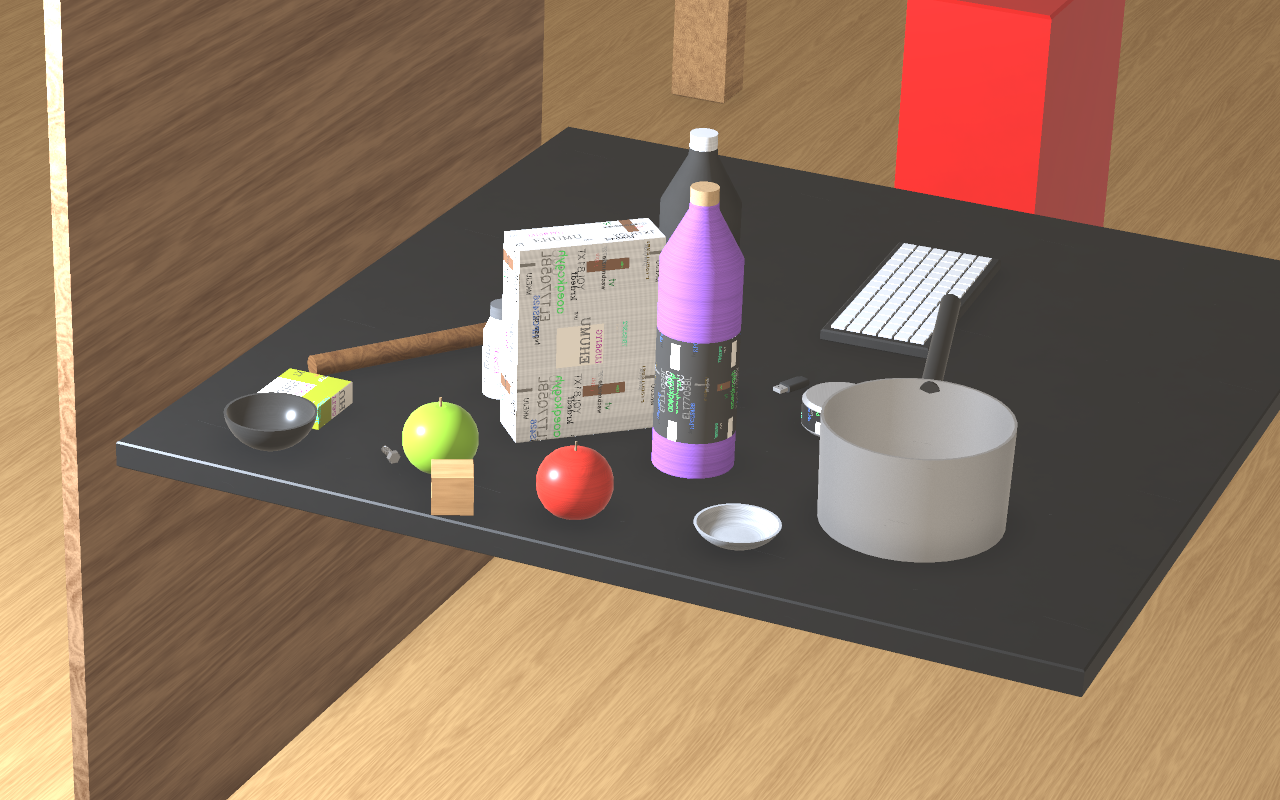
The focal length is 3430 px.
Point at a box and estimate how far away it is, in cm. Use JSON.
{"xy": [579, 329], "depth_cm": 363.7}
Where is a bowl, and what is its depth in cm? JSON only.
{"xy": [270, 419], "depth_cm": 367.5}
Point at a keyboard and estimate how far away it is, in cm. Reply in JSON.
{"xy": [908, 299], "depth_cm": 402.6}
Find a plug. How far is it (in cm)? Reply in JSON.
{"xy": [791, 385], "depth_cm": 381.0}
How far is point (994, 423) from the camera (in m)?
3.542
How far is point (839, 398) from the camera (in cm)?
354.1
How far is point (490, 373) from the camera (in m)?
3.760
